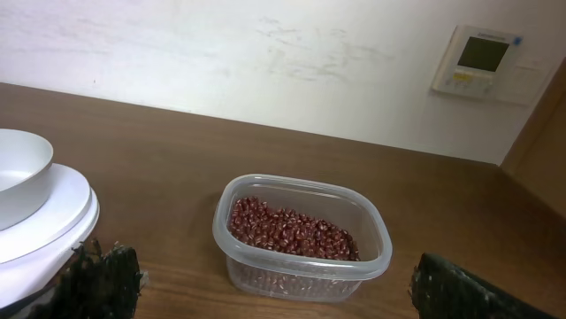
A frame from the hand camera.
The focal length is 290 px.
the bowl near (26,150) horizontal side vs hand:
left
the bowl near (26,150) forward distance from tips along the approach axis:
7.5 inches
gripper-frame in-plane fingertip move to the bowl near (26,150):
left by 10.1 inches / down by 1.6 inches
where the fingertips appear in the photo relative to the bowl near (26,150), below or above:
below
